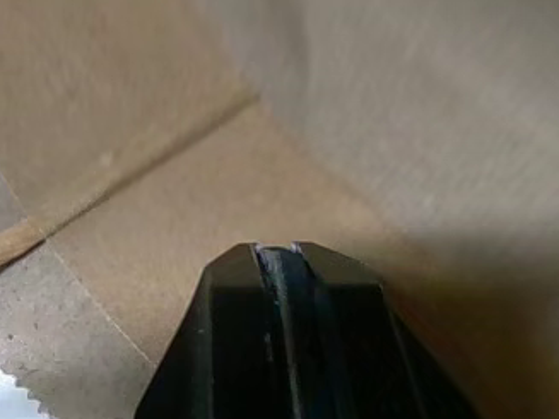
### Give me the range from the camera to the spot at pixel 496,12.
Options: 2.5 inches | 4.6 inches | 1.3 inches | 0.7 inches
4.6 inches

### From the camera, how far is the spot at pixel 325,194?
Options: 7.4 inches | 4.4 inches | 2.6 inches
4.4 inches

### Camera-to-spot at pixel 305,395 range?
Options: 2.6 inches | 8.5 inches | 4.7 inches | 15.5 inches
2.6 inches

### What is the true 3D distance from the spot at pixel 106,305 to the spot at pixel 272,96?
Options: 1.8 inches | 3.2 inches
1.8 inches

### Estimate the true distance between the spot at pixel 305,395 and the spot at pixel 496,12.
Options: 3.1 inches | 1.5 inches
3.1 inches

